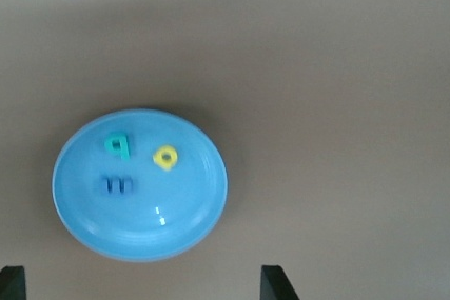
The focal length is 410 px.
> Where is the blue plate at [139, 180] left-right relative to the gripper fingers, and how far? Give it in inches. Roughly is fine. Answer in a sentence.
To line the gripper up with the blue plate at [139, 180], it needs to move 1 inch to the left.
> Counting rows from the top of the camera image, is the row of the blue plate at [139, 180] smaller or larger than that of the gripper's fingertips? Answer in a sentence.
The row number is smaller for the blue plate at [139, 180].
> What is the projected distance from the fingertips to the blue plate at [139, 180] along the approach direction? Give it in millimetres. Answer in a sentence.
For the fingertips to be even with the blue plate at [139, 180], the arm must advance 316 millimetres.
